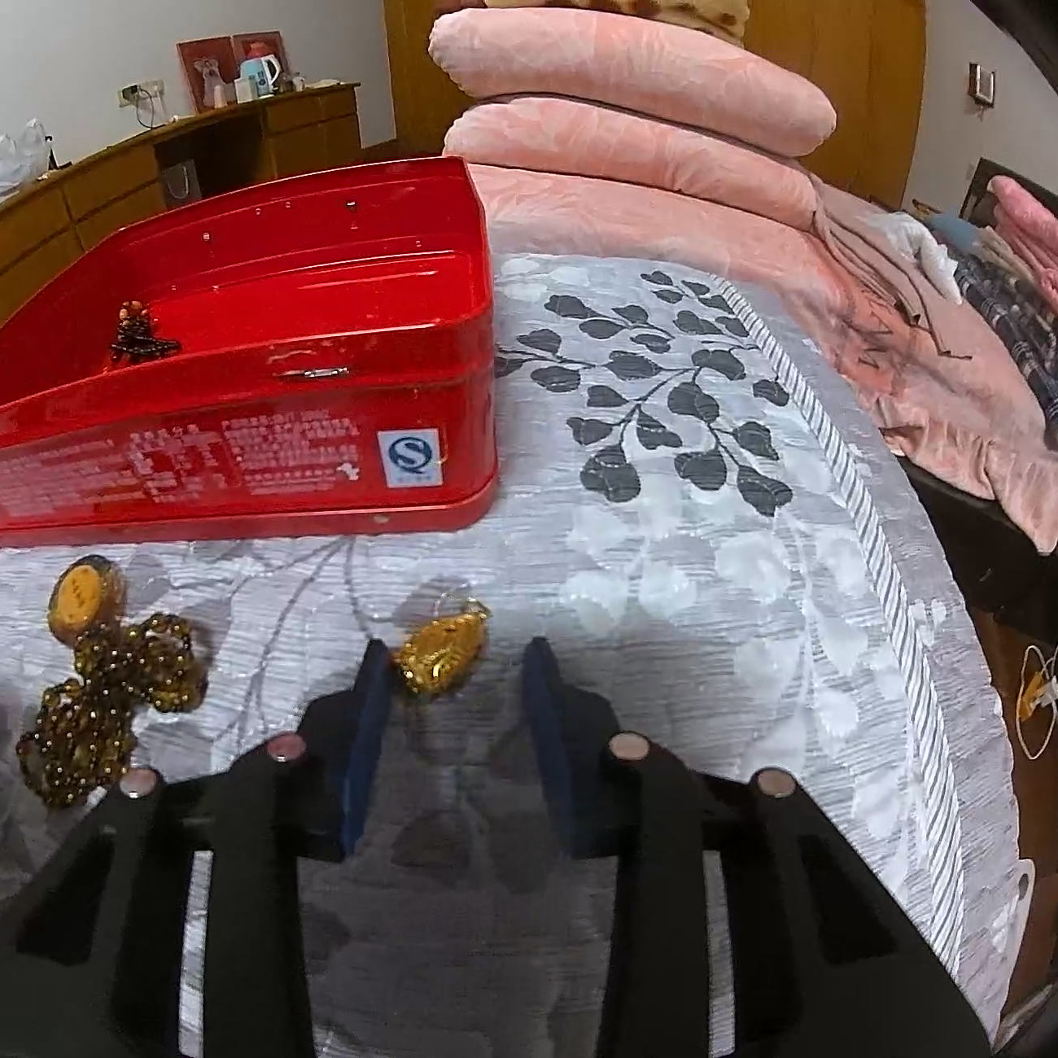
Which way along the image's horizontal axis does the silver leaf-pattern cloth @ [723, 556] need to go to meet the yellow pendant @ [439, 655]? Reply with left or right.

Left.

Is the yellow pendant less than 3.2 cm wide?

Yes.

